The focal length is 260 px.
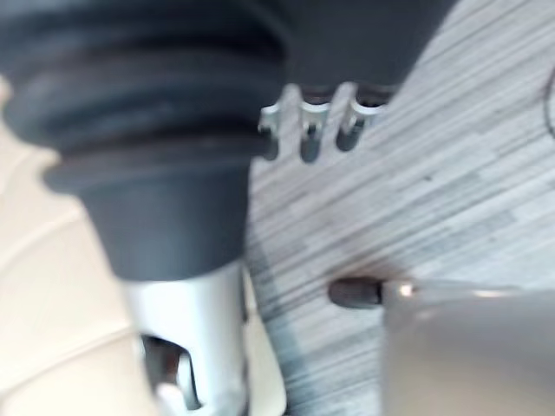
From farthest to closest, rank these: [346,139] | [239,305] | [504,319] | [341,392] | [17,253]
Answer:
[341,392]
[17,253]
[504,319]
[346,139]
[239,305]

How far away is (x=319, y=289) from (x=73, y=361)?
0.435 meters

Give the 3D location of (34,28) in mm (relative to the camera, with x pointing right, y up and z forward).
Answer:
(-35, 28, 38)

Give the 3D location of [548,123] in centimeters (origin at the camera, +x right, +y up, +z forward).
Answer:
(52.8, 18.0, 48.2)

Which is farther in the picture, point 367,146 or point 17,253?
point 367,146

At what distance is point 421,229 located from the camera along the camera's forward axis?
0.527 m

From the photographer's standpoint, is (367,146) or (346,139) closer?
(346,139)

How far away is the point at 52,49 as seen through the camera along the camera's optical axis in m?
0.040

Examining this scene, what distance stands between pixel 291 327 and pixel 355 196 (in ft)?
1.075

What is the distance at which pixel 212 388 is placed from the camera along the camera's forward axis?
0.225 feet

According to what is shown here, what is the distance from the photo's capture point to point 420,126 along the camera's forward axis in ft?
1.889

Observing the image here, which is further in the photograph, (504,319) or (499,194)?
(499,194)

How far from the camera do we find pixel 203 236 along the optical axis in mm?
57

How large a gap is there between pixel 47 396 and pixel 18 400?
6.0 centimetres

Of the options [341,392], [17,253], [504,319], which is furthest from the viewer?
[341,392]

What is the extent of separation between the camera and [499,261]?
18.37 inches

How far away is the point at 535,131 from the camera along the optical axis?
0.488 m

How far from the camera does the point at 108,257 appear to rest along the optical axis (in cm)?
6.1

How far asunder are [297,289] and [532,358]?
0.457 meters

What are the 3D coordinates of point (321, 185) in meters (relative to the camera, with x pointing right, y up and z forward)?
(0.123, 0.078, 0.633)

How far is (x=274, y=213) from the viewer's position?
66.7 cm

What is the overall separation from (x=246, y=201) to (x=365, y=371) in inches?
22.44

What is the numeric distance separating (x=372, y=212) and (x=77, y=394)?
56.0 cm
